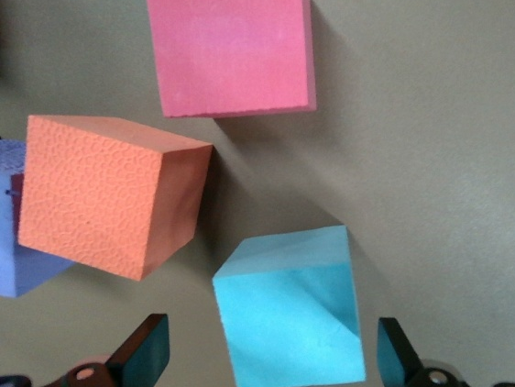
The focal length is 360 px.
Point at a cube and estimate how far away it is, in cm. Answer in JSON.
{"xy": [115, 185], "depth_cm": 14.8}
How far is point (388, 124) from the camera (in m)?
0.192
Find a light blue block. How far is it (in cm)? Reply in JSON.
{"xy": [286, 297], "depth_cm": 15.4}
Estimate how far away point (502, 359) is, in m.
0.214
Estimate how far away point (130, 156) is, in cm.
14.5
